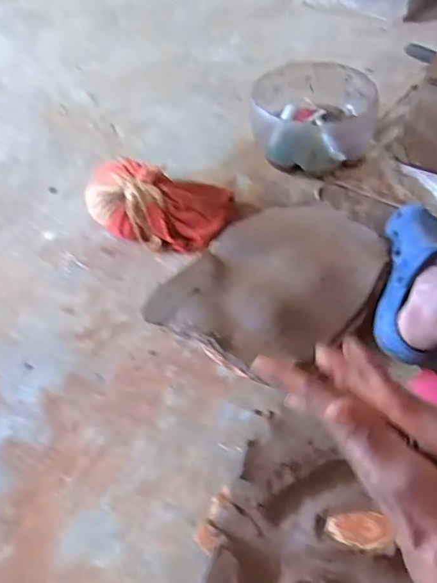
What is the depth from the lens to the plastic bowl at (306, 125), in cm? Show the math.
Edge pixels: (249, 118), (377, 118)
Real size across the view ≈ 25.6 cm
Size in the image = 377 - 249 = 128 px
Focal length ≈ 510 px
Distance = focal length * real size / size in the image = 510 * 25.6 / 128 = 102.0 cm
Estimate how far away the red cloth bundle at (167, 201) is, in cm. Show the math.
Edge pixels: (87, 185), (223, 228)
Real size across the view ≈ 25.2 cm
Size in the image = sqrt((223 - 87)^2 + (228 - 185)^2) = 143 px
Distance = focal length * real size / size in the image = 510 * 25.2 / 143 = 89.9 cm
